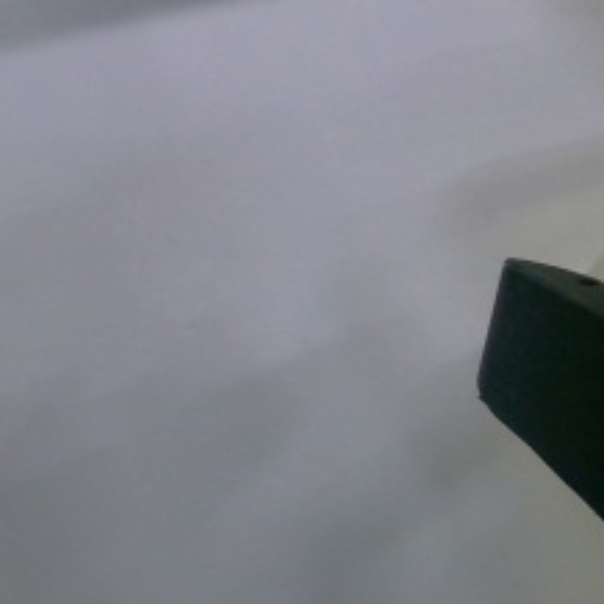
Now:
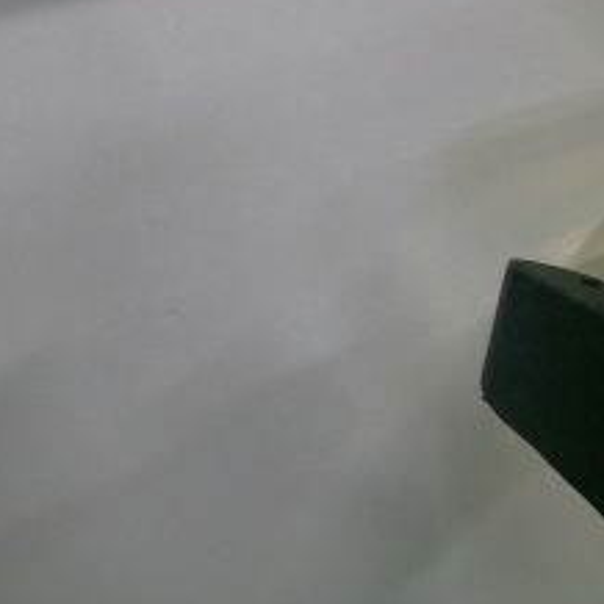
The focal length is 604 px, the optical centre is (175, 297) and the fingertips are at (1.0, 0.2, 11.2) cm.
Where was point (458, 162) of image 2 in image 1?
[462, 198]
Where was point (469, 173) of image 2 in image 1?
[472, 209]
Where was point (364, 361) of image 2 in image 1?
[365, 378]
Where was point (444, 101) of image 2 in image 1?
[454, 140]
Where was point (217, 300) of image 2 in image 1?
[226, 314]
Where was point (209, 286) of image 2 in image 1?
[218, 301]
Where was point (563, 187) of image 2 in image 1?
[559, 228]
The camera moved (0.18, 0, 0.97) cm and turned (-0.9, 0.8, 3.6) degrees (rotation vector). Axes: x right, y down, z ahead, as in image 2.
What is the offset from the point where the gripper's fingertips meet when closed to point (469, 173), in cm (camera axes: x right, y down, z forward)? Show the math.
In image 1: (472, 209)
Lens distortion: small, but the shift is too small to rely on once the turn is undone
Depth ≈ 15.3 cm
Right of the camera = (x - centre x) * depth / focal length = (469 - 175) * 15.3 / 604 = 7.4 cm
Down from the camera = (y - centre y) * depth / focal length = (173 - 297) * 15.3 / 604 = -3.1 cm
From the fingertips = (right, down, depth) - fingertips = (7.4, -3.1, 15.3) - (1.0, 0.2, 11.2) = (6.4, -3.3, 4.1) cm
Is that point where the fingertips would close? no
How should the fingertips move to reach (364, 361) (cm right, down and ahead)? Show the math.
In image 1: (365, 378)
Lens distortion: small
With the camera's turn undone = (365, 378) rotated by (0.9, -0.8, -3.6) degrees = (360, 356)
Parallax in y = 356 - 361 = -5 px, too small to triangulate
Depth ≈ 12.4 cm
Right of the camera = (x - centre x) * depth / focal length = (364 - 175) * 12.4 / 604 = 3.9 cm
Down from the camera = (y - centre y) * depth / focal length = (361 - 297) * 12.4 / 604 = 1.3 cm
From the fingertips = (right, down, depth) - fingertips = (3.9, 1.3, 12.4) - (1.0, 0.2, 11.2) = (2.9, 1.1, 1.2) cm
Is that point where the fingertips would close? maybe
